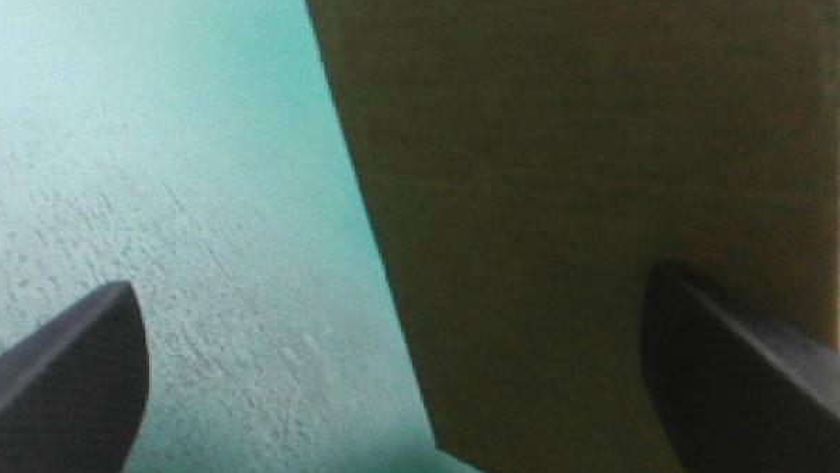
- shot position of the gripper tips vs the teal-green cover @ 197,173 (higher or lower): lower
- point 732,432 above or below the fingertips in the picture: below
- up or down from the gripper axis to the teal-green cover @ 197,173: down
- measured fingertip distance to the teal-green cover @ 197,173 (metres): 0.359
